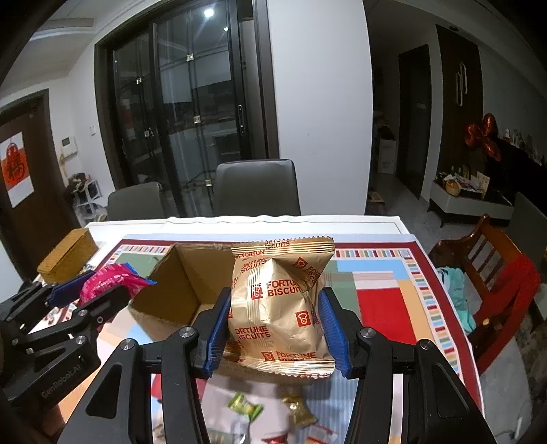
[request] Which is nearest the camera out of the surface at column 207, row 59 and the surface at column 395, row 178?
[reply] surface at column 207, row 59
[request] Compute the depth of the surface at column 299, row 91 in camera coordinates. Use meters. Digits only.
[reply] 1.027
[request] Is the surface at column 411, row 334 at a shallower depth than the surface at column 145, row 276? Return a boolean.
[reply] True
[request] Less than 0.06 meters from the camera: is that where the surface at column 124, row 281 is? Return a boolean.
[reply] False
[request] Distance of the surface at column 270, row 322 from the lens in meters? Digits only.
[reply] 0.086
